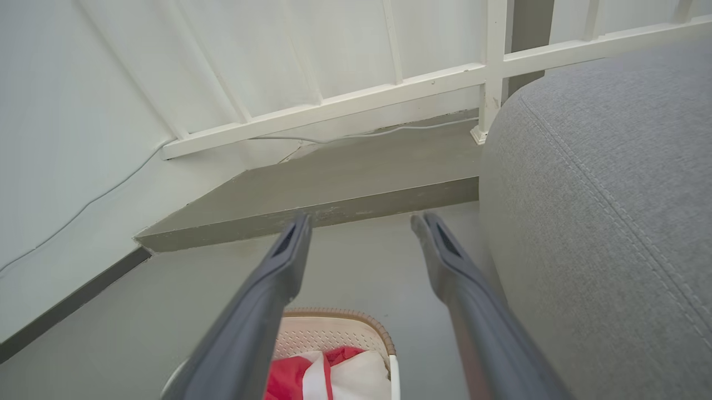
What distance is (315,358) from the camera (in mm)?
396

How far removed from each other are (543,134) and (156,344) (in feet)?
2.535

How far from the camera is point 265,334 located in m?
0.067

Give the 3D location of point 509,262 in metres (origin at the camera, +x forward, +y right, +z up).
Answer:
(0.304, 0.173, -0.074)

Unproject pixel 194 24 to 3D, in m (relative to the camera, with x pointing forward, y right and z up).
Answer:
(0.524, -0.326, 0.347)

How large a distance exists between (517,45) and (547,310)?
0.812 metres

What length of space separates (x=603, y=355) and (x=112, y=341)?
2.846 feet

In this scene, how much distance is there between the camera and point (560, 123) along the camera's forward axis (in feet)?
0.821

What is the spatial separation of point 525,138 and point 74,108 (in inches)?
34.42

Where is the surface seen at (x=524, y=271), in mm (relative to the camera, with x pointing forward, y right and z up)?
(265, 166, -74)

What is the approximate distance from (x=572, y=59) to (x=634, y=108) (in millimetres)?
458

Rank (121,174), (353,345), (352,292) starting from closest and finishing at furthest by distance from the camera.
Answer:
(353,345), (352,292), (121,174)

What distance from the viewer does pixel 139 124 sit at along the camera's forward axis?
66.6 centimetres

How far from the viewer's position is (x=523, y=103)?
30.8 cm

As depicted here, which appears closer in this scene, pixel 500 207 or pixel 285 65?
pixel 500 207

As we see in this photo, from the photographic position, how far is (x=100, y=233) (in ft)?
2.253

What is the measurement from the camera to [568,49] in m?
0.538

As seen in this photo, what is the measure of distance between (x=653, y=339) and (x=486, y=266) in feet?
1.236

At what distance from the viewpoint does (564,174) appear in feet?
0.720

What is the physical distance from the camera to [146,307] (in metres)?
0.640

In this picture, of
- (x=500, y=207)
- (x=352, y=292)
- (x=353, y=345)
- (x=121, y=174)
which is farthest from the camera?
(x=121, y=174)

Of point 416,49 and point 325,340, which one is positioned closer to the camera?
point 325,340

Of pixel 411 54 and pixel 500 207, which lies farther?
pixel 411 54
